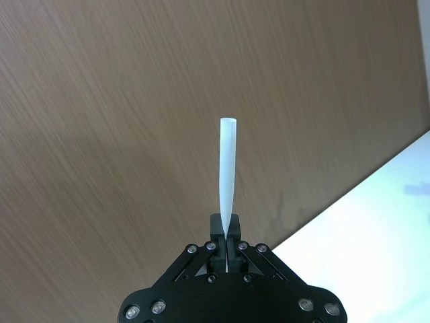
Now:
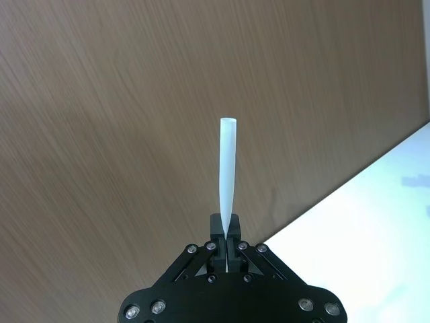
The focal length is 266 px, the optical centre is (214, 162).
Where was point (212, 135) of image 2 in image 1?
[215, 150]
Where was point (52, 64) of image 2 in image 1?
[63, 91]
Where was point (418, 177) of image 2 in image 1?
[420, 186]
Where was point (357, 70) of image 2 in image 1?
[356, 82]
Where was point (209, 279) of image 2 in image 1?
on the gripper
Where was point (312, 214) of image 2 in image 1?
[315, 224]
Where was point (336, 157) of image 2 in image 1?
[337, 167]
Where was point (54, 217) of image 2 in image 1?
[66, 234]
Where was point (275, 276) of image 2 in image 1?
on the gripper
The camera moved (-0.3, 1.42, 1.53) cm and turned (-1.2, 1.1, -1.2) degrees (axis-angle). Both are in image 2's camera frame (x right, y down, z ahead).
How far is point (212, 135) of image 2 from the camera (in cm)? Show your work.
Match in image 1: (215, 150)
Lens distortion: small
Corrected for the turn = (215, 150) rotated by (1.2, -1.1, 1.2) degrees = (210, 144)
Shift in y = 144 - 135 = 9 px, too small to triangulate
Depth ≈ 41.1 cm
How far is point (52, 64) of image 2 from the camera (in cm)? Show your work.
Match in image 1: (63, 91)
Lens distortion: small
Corrected for the turn = (63, 91) rotated by (1.2, -1.1, 1.2) degrees = (57, 81)
Shift in y = 81 - 64 = 17 px
Pixels from centre = 81 - 162 = -81 px
Depth = (focal length * move down - pixels from centre * move ahead) / shift = (266 * 1.42 - (-81) * 1.53) / 17 = (377.72 - (-123.93)) / 17 = 501.65 / 17 = 29.5 cm
